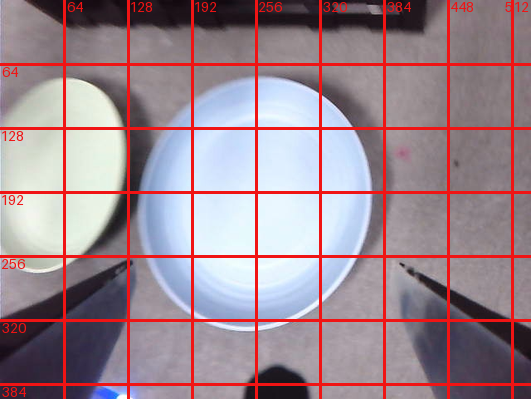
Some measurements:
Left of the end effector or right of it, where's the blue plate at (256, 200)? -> I'm going with left.
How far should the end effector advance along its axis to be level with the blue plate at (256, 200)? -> 182 mm.
